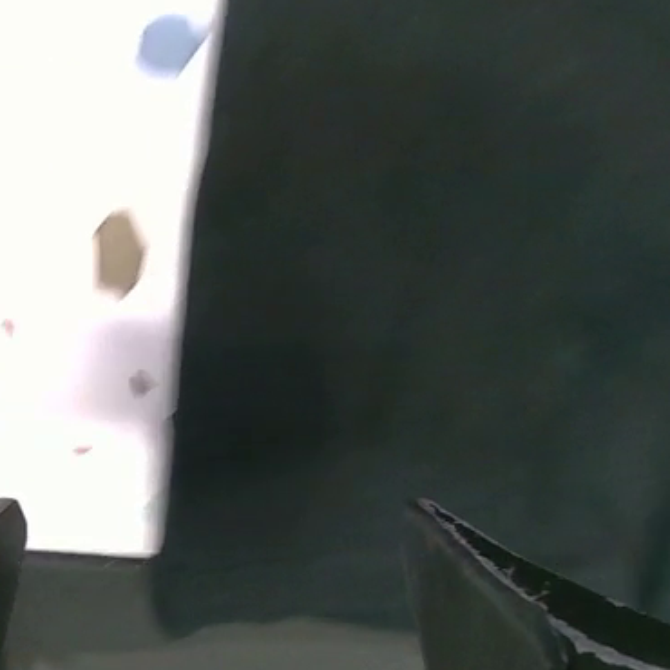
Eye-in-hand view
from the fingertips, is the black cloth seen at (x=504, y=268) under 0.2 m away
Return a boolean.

True

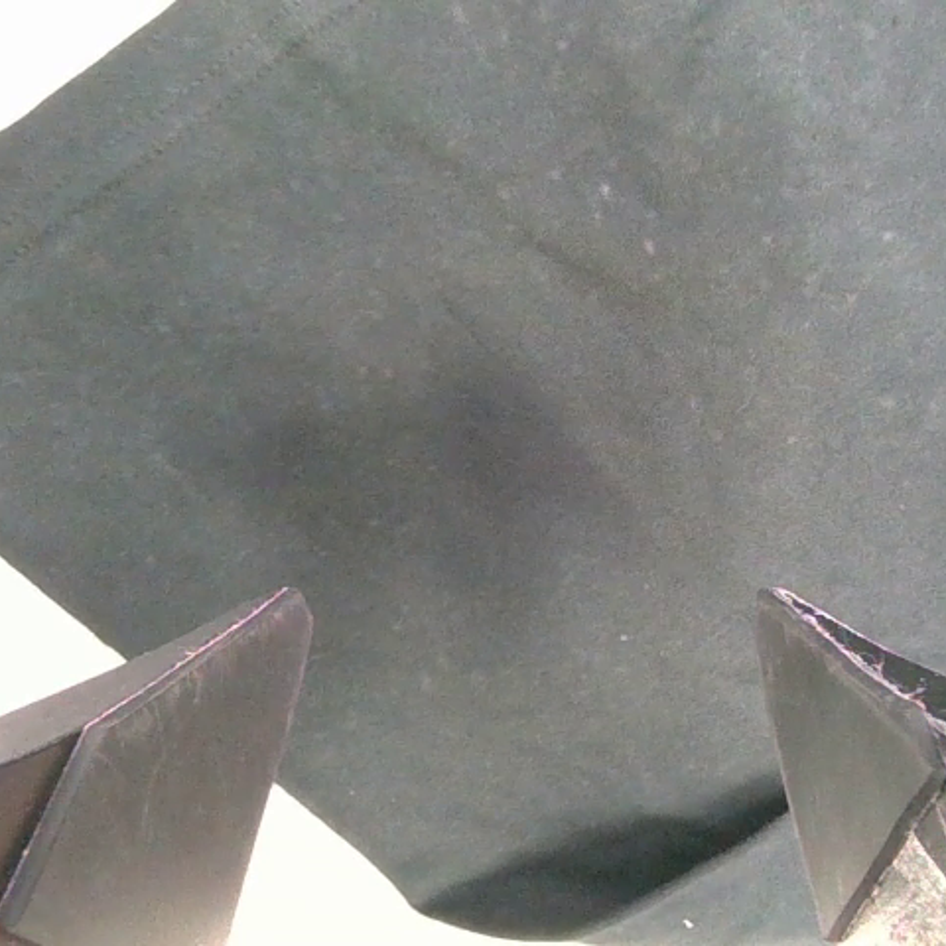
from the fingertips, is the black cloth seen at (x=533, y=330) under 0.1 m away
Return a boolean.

True

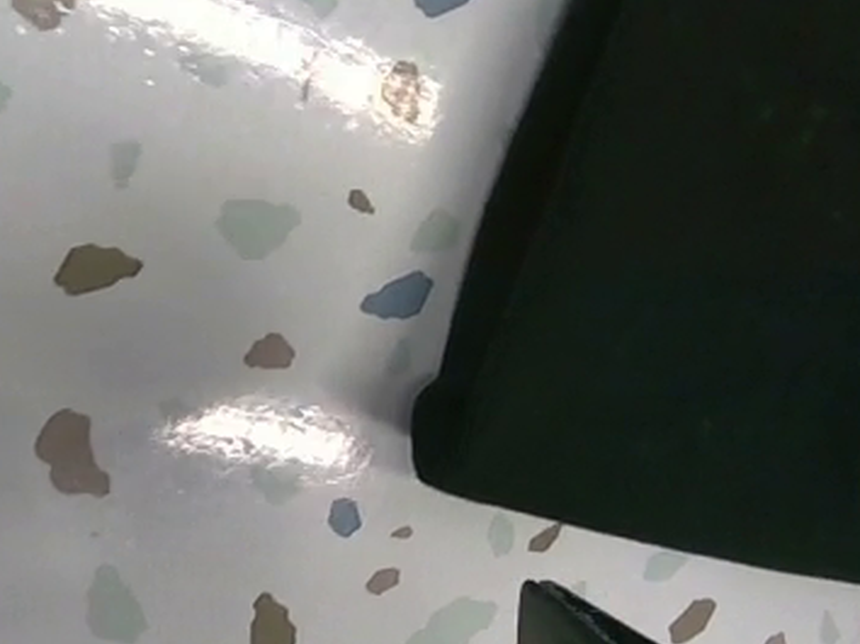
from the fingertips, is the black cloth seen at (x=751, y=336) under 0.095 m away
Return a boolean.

False

